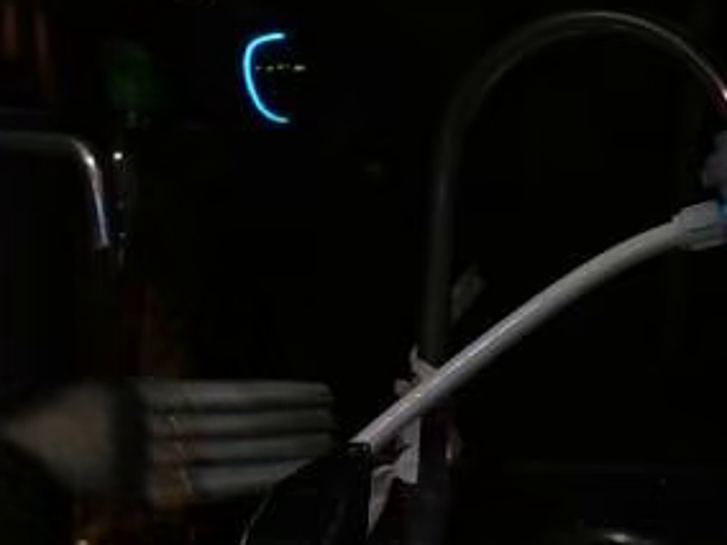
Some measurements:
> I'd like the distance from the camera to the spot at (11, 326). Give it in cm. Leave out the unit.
46.0
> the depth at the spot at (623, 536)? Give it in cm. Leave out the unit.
55.1
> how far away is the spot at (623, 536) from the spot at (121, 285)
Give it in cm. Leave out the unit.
29.4
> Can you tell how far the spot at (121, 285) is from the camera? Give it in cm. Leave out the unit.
49.6
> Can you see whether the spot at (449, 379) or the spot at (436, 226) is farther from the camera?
spot at (436, 226)
